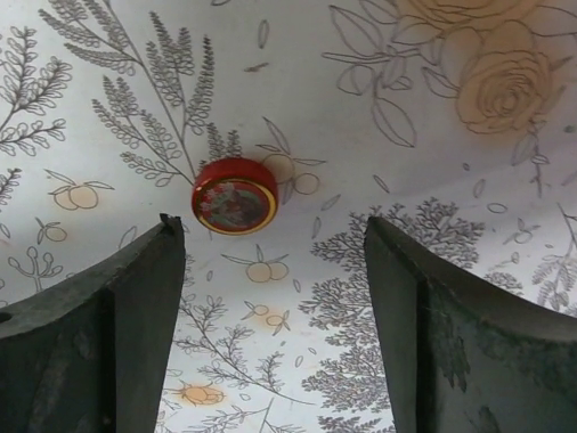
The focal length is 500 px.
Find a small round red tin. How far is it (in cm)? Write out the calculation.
Location: (235, 195)
Edge pixels: (192, 195), (278, 195)
Size in pixels = 278 - 192 = 86 px
Actual size: about 2.5 cm
Distance from the camera = focal length * actual size / size in pixels = 500 * 2.5 / 86 = 14.5 cm
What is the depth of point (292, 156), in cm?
14.5
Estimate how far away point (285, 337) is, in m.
0.204
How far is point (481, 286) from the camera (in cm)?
9.1
